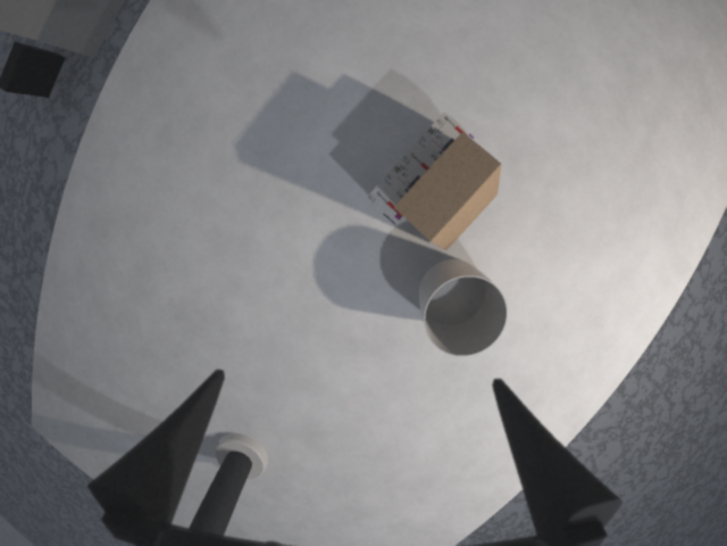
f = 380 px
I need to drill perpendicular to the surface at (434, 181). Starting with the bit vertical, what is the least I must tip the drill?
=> 21°
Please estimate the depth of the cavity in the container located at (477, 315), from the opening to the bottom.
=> 3.4 inches
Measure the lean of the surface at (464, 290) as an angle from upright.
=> 90°
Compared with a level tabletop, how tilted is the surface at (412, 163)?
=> 0°
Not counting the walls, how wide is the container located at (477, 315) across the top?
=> 3.5 inches
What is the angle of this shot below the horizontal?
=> 75°
